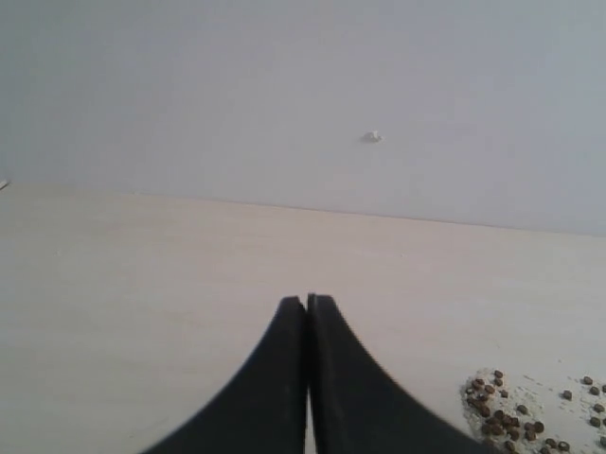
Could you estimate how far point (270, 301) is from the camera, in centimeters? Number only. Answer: 50.3
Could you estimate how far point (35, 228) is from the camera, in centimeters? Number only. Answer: 58.6
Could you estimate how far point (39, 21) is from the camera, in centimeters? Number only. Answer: 60.5
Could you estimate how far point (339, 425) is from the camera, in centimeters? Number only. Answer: 6.4
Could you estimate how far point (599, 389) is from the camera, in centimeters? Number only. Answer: 43.6
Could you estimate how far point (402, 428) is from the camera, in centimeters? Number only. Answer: 6.3
